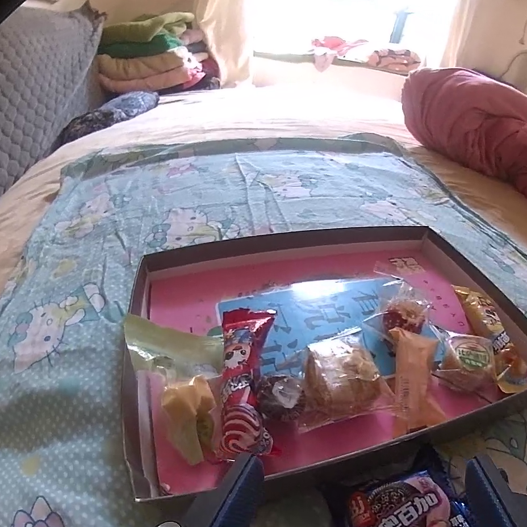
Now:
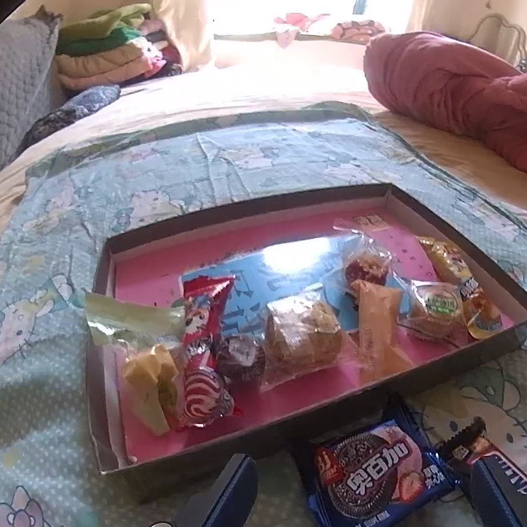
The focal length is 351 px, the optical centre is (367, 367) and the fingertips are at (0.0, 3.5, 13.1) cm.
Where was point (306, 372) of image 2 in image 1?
[344, 418]
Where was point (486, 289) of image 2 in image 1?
[517, 344]
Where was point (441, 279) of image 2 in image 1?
[474, 331]
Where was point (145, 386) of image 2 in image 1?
[183, 417]
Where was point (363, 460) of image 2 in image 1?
[395, 507]
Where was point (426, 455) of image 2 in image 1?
[453, 505]
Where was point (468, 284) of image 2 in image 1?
[500, 339]
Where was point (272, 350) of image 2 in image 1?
[312, 393]
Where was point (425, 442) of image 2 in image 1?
[451, 491]
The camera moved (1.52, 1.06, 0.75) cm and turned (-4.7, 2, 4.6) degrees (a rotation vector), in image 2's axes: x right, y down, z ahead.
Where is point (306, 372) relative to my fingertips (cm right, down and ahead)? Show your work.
In image 1: (344, 418)
Lens distortion: small
Corrected for the turn = (344, 418) rotated by (4.7, -2, -4.6) degrees = (335, 391)
Parallax in x = 335 - 306 = 29 px
Pixels from centre = 335 - 367 = -32 px
Depth = (focal length · move right - pixels from centre · move ahead) / parallax = (351 · 1.52 - (-32) · 0.75) / 29 = (533.52 - (-24)) / 29 = 557.52 / 29 = 19.2 cm
Right of the camera = (x - centre x) · depth / focal length = (306 - 367) · 19.2 / 351 = -3.3 cm
Down from the camera = (y - centre y) · depth / focal length = (372 - 367) · 19.2 / 351 = 0.3 cm
Offset = (right, down, depth) - fingertips = (-3.3, 0.3, 19.2) - (0.0, 3.5, 13.1) = (-3.3, -3.2, 6.1) cm
Between the fingers? no
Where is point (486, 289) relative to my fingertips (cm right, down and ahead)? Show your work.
In image 1: (517, 344)
Lens distortion: too large to triangulate
Depth by eye ≈ 28.4 cm
Right of the camera ≈ 10.2 cm
Down from the camera ≈ -6.7 cm
Offset = (right, down, depth) - fingertips = (10.2, -6.7, 28.4) - (0.0, 3.5, 13.1) = (10.2, -10.2, 15.3) cm
Between the fingers? no
